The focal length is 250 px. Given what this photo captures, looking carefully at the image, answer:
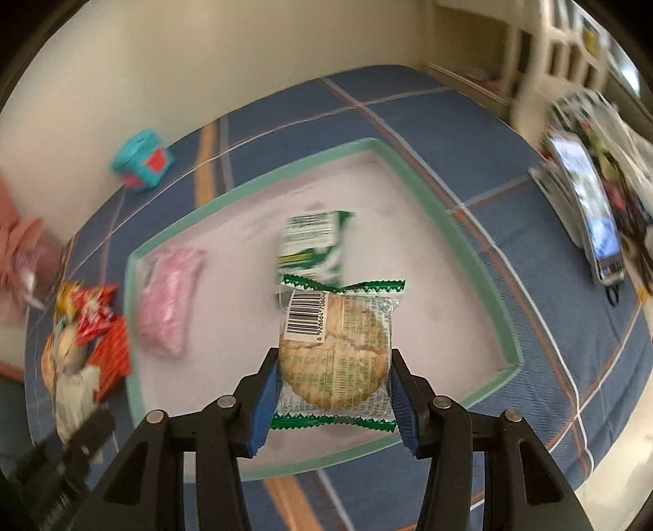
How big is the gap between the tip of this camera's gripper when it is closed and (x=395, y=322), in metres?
0.061

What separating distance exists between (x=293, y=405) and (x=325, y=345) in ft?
0.100

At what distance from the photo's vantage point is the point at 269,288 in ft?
0.644

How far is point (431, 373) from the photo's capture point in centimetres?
15.1

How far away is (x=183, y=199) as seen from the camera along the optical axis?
26.6 centimetres

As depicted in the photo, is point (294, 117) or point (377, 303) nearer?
point (377, 303)

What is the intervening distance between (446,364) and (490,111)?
1.247ft

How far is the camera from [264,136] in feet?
0.935

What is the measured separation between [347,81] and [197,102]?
0.894 ft

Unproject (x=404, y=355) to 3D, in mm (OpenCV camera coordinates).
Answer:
(50, 46, 159)

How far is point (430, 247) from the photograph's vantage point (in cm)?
18.6

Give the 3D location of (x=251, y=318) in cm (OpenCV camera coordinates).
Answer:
(-6.1, 2.4, 18.9)

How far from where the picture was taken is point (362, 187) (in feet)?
0.724

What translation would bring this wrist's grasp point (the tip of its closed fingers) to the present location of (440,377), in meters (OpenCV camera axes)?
(0.073, 0.023, 0.020)

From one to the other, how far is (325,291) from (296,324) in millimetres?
22

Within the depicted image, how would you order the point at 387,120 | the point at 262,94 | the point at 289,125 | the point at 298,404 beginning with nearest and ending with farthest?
the point at 298,404 < the point at 387,120 < the point at 289,125 < the point at 262,94

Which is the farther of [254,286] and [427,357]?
[254,286]

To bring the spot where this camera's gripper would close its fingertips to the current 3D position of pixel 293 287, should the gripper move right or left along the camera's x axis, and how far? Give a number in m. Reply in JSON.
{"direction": "left", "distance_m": 0.019}

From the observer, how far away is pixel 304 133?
271 millimetres

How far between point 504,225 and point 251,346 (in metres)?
0.240

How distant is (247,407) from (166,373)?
166 mm

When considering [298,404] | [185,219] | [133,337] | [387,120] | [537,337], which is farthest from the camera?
[387,120]

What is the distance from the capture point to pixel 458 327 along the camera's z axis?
159mm

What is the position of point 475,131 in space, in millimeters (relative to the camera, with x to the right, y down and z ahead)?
(187, -201, 237)

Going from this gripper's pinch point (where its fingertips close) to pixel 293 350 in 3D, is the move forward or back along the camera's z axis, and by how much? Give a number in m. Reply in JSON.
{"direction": "back", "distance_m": 0.023}

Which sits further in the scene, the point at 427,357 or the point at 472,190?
the point at 472,190

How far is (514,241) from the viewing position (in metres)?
0.176
